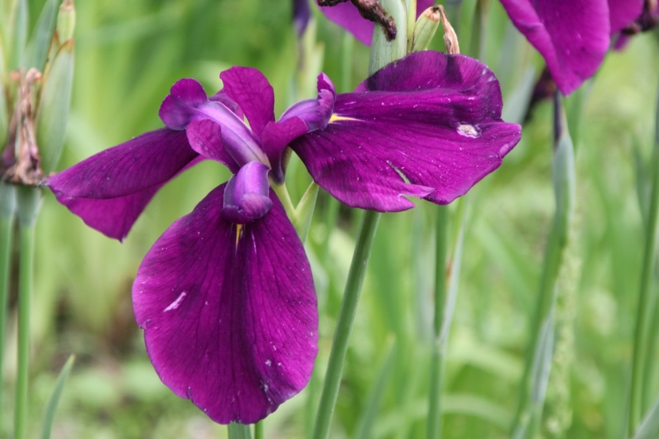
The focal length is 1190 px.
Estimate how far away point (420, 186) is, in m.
0.325
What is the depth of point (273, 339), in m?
0.327
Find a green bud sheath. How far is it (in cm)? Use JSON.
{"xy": [55, 107], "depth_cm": 42.3}
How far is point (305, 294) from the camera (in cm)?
33.1
